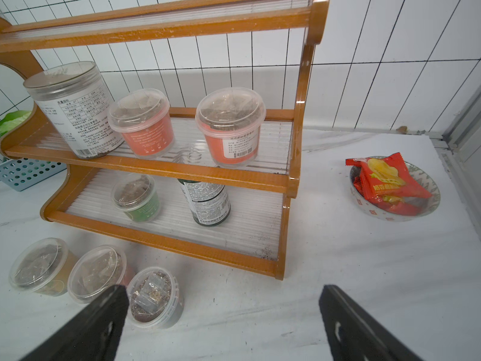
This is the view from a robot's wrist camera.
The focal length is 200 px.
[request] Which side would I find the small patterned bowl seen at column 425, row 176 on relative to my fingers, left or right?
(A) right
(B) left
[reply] A
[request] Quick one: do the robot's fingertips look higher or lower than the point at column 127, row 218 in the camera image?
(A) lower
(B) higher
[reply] A
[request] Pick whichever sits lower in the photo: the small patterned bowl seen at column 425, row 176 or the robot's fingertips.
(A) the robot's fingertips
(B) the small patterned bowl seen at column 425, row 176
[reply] A
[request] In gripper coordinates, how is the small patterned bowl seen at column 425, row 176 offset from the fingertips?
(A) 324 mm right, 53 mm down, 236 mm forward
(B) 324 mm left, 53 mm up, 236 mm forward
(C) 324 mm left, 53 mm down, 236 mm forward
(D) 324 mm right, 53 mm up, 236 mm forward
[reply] A
